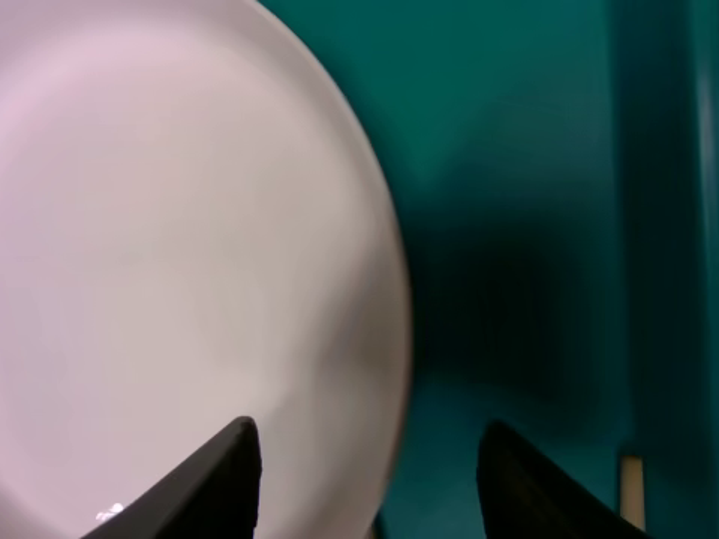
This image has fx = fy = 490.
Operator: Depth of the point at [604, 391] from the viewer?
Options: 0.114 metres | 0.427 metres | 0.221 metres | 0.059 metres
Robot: 0.114 metres
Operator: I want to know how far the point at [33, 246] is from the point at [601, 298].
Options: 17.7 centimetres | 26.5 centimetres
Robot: 17.7 centimetres
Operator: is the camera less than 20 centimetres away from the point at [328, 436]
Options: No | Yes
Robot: Yes
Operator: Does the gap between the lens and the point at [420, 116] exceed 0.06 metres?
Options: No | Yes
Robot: Yes
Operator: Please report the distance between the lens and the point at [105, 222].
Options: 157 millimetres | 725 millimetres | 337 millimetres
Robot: 157 millimetres
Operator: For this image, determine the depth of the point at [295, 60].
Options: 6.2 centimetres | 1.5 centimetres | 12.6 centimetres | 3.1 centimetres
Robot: 12.6 centimetres
